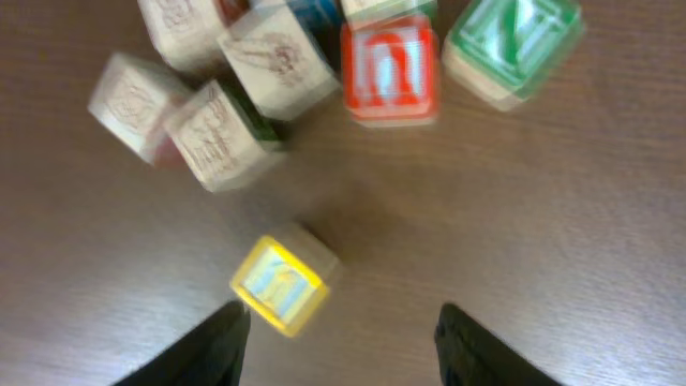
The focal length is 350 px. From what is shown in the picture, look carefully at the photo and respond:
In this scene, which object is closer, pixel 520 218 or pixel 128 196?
pixel 520 218

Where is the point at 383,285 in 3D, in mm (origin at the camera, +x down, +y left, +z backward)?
(44, -20, -164)

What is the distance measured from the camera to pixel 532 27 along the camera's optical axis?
112 mm

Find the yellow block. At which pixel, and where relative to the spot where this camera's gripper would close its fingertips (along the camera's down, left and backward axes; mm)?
(281,284), offset (3, 23, -46)

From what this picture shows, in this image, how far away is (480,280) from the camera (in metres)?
0.155

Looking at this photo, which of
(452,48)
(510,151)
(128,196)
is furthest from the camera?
(128,196)

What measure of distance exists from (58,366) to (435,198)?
24.9cm

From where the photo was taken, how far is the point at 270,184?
17.1 cm

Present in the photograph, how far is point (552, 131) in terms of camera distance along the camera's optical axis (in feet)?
0.465

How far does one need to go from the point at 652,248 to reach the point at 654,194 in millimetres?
22

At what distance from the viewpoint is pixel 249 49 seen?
0.435 ft

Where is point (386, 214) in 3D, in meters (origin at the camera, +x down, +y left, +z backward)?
(0.011, -0.021, -0.160)

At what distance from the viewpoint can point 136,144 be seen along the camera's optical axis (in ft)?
0.491

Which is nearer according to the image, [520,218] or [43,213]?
[520,218]

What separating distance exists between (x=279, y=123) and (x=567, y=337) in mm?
160

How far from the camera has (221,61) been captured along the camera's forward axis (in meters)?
0.151

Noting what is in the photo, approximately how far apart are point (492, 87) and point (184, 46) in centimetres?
12.2

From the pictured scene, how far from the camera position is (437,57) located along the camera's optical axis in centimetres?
14.8
